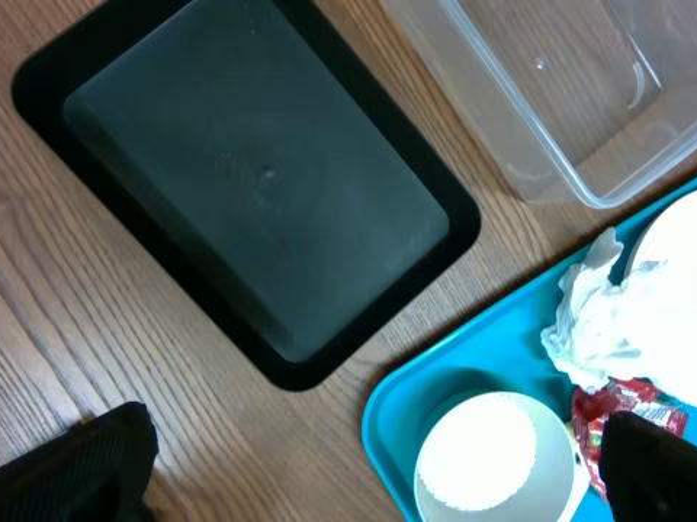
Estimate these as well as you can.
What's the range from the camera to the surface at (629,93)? 377 mm
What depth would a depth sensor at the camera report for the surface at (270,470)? 355 mm
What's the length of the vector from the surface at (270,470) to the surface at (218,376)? 82 mm
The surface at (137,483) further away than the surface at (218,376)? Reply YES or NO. NO
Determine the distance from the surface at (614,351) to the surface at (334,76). 289 mm
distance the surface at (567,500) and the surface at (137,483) 343 mm
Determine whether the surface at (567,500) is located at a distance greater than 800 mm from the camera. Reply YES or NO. NO
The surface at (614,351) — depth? 328 mm
